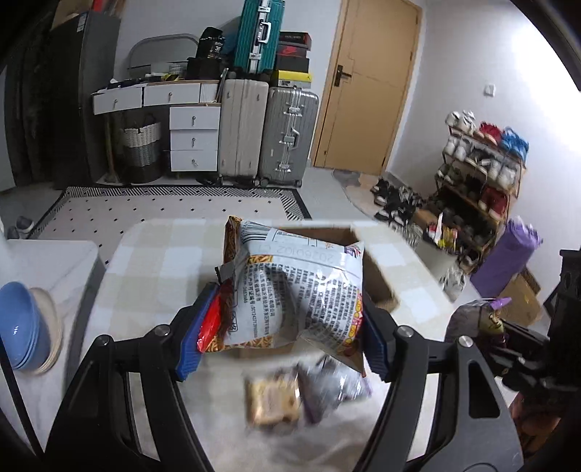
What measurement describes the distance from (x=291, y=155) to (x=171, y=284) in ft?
4.698

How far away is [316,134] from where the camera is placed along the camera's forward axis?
2117mm

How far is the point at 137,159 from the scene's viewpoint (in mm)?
1337

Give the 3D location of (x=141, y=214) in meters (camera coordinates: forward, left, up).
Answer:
(1.163, 0.878, 0.091)

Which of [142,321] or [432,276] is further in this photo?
[432,276]

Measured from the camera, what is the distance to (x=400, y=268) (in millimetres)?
469

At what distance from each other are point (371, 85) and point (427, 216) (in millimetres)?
1494

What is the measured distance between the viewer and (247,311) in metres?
0.089

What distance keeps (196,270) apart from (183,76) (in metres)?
1.511

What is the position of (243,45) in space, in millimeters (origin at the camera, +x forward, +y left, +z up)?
(1090, 272, 1213)

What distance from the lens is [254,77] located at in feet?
4.154

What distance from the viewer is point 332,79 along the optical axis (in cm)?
178.1

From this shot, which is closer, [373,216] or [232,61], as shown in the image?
[232,61]

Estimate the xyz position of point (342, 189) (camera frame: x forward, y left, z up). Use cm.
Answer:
(195.2, -51.9, 35.4)

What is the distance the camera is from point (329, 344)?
86 millimetres

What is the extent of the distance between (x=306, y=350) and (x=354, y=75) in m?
2.372

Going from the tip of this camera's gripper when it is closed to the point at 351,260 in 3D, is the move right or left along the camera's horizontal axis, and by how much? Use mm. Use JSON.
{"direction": "right", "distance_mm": 31}

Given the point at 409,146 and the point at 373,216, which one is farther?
the point at 409,146

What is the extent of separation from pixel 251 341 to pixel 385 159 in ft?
9.399

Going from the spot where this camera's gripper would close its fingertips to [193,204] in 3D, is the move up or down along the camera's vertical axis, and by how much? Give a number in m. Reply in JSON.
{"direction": "up", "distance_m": 0.189}

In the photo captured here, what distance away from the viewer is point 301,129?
1.490m

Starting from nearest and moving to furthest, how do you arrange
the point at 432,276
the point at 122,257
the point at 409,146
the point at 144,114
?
the point at 122,257 < the point at 432,276 < the point at 144,114 < the point at 409,146

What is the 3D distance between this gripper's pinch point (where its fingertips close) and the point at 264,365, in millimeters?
197

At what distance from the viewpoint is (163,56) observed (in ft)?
3.962

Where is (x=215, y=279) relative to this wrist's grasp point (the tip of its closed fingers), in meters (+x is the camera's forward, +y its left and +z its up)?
(0.235, 0.120, -0.053)

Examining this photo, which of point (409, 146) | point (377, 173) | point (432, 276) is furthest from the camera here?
point (377, 173)

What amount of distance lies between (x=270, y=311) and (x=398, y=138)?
2.864 metres
